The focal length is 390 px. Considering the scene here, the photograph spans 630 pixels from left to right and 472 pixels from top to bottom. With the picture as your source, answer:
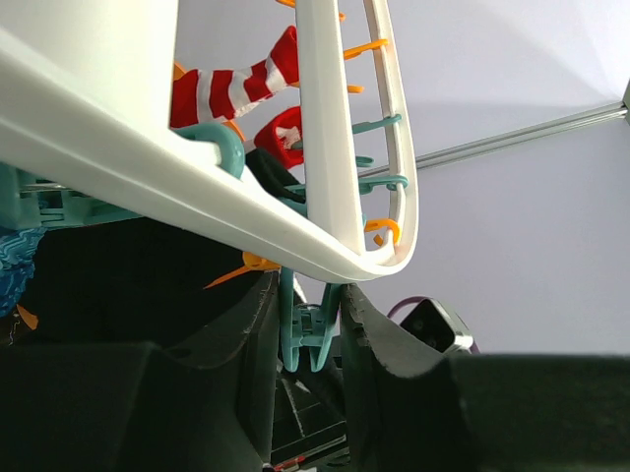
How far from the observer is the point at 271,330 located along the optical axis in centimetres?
9.1

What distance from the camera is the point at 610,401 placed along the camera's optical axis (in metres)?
0.03

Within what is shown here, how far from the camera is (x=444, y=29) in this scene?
76.0 centimetres

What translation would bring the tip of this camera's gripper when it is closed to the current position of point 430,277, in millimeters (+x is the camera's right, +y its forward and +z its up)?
(294, 832, -79)

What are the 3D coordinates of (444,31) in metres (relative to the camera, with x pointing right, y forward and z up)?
(0.257, 0.766, 0.419)

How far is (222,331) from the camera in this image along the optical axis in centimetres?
9.0

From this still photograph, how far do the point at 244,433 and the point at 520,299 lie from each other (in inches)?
38.63

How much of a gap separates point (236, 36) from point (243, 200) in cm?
77.8

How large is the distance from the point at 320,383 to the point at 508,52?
34.39 inches

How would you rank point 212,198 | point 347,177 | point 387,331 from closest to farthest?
point 212,198 < point 387,331 < point 347,177

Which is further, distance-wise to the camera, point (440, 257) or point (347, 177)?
point (440, 257)

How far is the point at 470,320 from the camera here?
91.8cm

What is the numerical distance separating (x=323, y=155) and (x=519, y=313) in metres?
0.93

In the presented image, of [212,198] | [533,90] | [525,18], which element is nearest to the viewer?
[212,198]

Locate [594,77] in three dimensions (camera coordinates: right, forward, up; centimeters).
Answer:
(65.3, 89.3, 38.2)

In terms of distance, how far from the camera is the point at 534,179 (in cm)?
99.7

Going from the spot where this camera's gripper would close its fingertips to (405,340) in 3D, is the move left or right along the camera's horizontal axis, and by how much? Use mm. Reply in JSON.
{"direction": "right", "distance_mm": 22}

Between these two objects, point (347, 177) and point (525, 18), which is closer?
point (347, 177)

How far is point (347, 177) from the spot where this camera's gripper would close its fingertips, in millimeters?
52

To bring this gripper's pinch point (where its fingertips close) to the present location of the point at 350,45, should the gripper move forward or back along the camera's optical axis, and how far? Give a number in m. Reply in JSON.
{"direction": "forward", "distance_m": 0.623}

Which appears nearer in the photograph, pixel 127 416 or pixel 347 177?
pixel 127 416

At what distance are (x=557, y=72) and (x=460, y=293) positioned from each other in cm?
56.2

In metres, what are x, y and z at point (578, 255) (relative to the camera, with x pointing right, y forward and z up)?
(0.618, 0.897, -0.037)

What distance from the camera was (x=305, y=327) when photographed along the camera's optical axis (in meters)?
0.14

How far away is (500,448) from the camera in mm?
29

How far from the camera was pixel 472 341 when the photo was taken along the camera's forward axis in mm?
278
